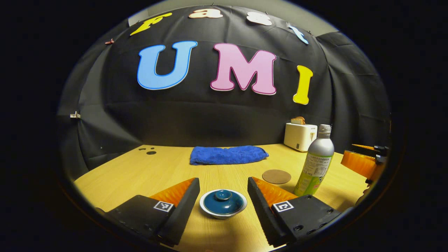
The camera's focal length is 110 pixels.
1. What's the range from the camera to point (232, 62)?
47.9 centimeters
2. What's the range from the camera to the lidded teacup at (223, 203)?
13.7 centimeters
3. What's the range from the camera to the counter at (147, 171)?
30.1 centimeters
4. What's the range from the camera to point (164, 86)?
45.6 centimeters
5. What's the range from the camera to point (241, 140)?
62.8 centimeters
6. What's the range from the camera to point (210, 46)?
44.0 centimeters
